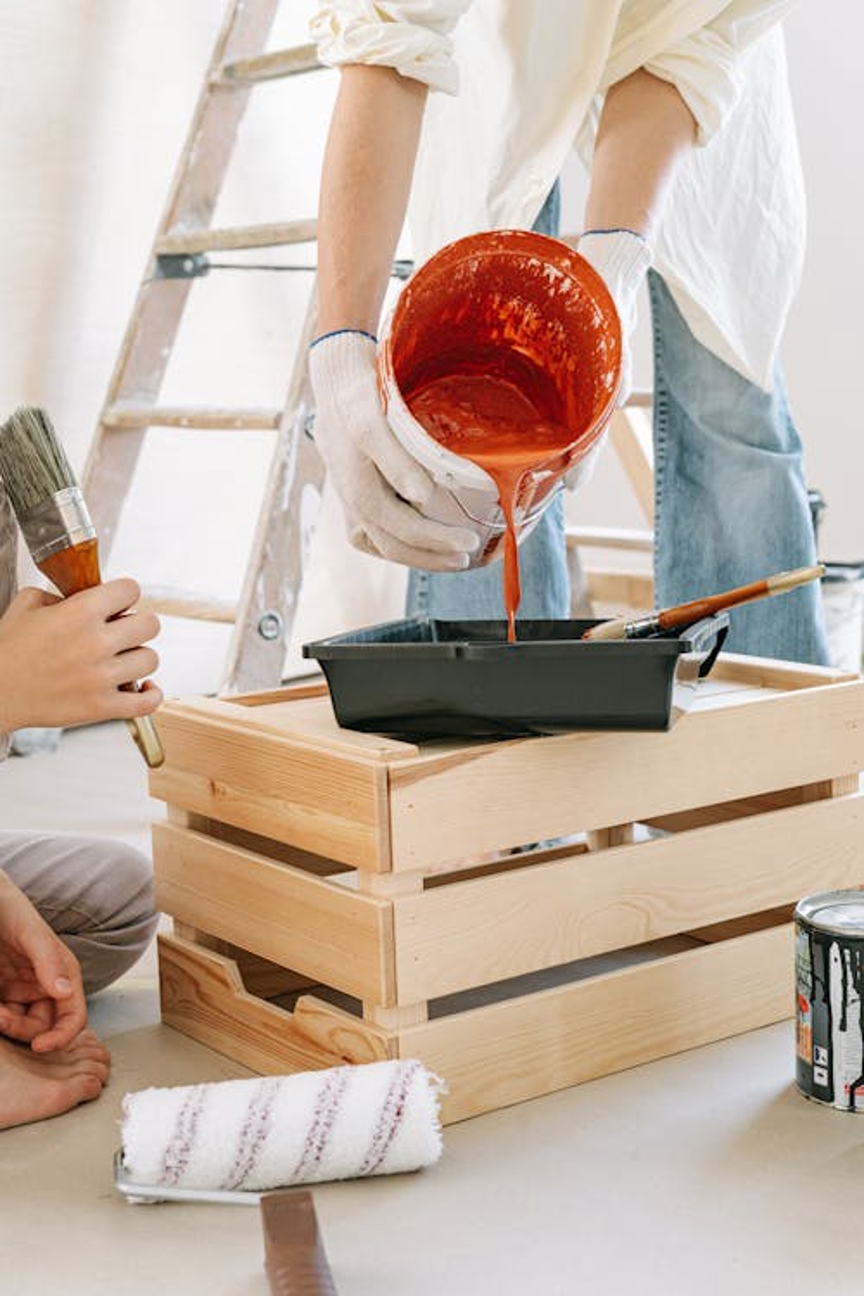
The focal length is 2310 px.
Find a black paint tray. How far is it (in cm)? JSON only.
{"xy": [510, 676], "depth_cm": 159.7}
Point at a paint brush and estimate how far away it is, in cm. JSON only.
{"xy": [702, 607], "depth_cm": 168.4}
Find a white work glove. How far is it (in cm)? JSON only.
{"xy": [377, 463], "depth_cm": 175.0}
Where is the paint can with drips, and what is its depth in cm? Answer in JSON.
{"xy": [517, 362], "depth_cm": 180.9}
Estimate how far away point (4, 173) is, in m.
2.835
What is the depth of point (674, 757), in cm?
170.1
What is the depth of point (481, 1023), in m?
1.625
